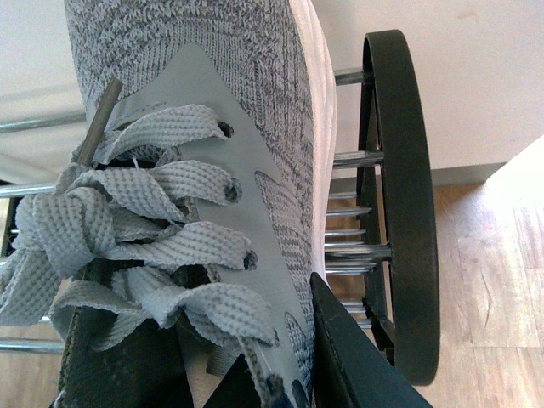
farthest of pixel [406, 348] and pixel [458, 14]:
pixel [458, 14]
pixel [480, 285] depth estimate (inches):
25
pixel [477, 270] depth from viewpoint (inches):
25
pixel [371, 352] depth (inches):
3
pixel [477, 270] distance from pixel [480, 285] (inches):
1
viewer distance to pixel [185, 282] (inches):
3
